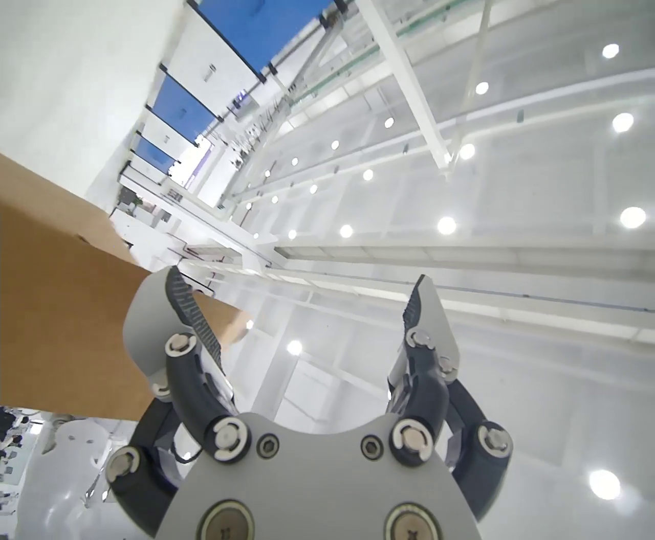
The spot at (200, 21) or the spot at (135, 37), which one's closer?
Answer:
The spot at (135, 37)
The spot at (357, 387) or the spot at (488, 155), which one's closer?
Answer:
The spot at (488, 155)
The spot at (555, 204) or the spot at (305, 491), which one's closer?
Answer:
The spot at (305, 491)
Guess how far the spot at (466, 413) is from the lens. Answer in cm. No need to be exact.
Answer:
Roughly 8 centimeters
